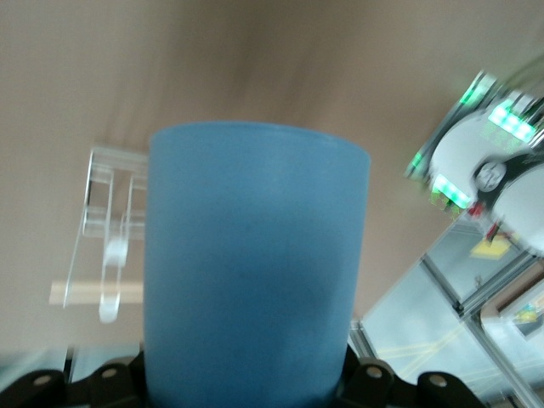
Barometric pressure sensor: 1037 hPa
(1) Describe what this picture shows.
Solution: A blue cup fills the middle of the view between black gripper parts, with a white wire rack on a brownish surface behind it and equipment with glowing green lights at the right.
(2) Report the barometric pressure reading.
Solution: 1037 hPa
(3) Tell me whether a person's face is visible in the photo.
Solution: No, there is no face visible in the photo.
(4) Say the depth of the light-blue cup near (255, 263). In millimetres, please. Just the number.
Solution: 86
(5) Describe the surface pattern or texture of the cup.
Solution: It is a plain, solid colour with a matte look and no visible printed pattern.
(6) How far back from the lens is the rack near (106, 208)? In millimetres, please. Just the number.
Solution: 478
